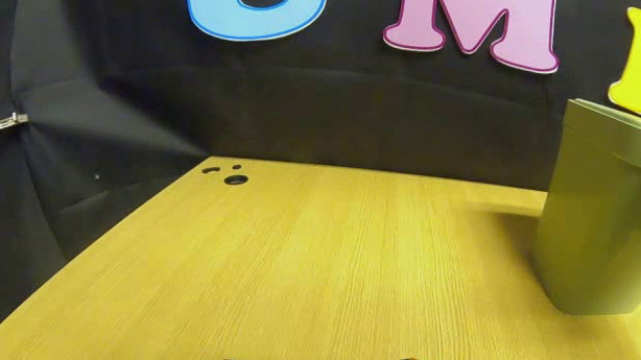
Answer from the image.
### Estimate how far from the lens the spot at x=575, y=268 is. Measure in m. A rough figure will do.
0.33 metres

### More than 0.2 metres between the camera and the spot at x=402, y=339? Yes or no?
yes

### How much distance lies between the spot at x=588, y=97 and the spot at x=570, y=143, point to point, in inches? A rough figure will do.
13 inches

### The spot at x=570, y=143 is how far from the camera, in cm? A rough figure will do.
36 centimetres

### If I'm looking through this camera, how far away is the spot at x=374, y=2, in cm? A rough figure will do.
55 centimetres

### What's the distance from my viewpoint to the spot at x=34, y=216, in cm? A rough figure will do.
58 centimetres

